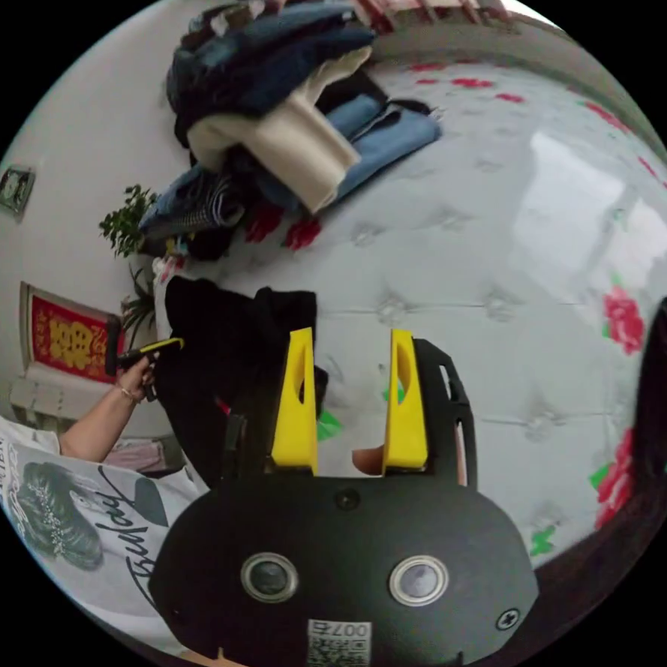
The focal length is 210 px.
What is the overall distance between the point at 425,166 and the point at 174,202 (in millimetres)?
576

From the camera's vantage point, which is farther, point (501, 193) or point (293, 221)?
point (293, 221)

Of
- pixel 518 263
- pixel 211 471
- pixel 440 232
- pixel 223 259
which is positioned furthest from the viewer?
pixel 223 259

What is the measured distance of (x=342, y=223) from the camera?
13.75 inches

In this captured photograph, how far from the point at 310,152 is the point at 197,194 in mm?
361

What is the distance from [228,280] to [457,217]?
0.52m

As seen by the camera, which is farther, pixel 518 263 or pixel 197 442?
pixel 197 442

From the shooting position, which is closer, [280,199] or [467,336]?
[467,336]

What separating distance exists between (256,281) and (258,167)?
0.23 m

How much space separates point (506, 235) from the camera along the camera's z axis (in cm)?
20.6

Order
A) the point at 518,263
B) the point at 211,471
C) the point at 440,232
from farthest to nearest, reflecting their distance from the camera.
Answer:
1. the point at 211,471
2. the point at 440,232
3. the point at 518,263

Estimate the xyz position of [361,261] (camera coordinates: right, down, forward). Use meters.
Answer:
(0.042, -0.111, 0.309)

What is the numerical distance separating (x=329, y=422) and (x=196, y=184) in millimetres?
612

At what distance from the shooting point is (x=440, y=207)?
0.26 m

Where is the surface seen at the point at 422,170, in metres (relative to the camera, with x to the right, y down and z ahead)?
(0.160, -0.298, 0.295)

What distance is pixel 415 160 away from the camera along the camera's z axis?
30.7cm

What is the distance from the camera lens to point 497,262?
0.21 m

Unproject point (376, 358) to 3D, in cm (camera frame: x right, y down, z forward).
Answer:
(5.4, 3.1, 25.8)

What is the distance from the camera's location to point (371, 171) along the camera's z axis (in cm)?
31.2

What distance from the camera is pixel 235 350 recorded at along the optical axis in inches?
15.23

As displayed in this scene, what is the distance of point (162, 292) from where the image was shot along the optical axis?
33.84 inches

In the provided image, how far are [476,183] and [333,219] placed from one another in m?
0.26

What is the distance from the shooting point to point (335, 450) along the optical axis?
0.25 metres
